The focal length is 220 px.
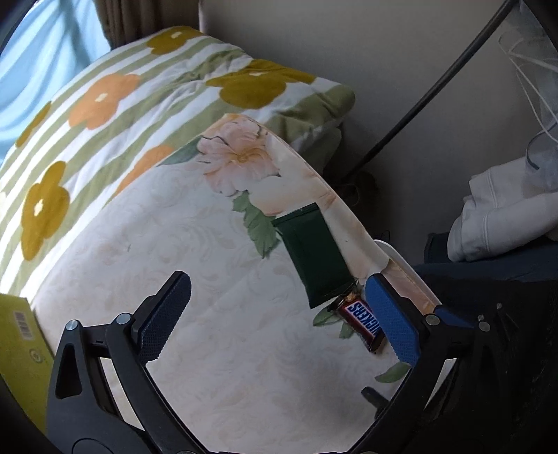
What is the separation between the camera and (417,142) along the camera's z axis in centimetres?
54.2

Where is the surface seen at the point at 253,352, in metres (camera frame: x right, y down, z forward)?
(-0.024, 0.126, 0.167)

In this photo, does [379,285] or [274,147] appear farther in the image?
[274,147]

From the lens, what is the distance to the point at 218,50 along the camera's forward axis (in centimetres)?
54.8

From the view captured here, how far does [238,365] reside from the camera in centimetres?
16.0

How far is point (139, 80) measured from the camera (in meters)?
0.494

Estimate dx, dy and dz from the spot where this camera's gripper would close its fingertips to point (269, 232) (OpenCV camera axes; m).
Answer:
(-0.009, -0.018, 0.078)

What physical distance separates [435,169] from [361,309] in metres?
0.607

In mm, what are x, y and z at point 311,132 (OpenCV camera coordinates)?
(73, -182, 451)

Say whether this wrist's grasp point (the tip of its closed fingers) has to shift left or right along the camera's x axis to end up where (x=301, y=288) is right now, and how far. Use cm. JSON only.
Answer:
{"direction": "right", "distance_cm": 2.1}

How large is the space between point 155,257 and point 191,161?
112 mm

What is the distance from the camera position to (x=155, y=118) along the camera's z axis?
0.457 meters

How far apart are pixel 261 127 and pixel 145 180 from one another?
5.93 inches

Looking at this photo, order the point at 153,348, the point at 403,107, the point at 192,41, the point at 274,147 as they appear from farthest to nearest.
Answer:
the point at 192,41
the point at 403,107
the point at 274,147
the point at 153,348

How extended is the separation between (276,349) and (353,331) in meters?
0.079

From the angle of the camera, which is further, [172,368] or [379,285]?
[172,368]

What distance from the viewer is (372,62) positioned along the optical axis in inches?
18.11

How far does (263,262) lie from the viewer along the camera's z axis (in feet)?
0.651

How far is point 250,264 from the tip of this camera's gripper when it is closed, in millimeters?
72

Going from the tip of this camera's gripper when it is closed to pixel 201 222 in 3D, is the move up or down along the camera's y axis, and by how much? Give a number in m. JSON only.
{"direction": "up", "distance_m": 0.026}

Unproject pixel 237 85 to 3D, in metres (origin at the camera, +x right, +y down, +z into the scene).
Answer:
(-0.101, -0.310, 0.446)

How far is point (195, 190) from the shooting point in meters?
0.214

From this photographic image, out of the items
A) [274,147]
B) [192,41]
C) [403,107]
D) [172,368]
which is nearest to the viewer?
[172,368]

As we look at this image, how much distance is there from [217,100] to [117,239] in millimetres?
375

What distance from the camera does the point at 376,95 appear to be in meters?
0.533

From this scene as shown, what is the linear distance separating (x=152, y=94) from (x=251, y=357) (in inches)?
26.73
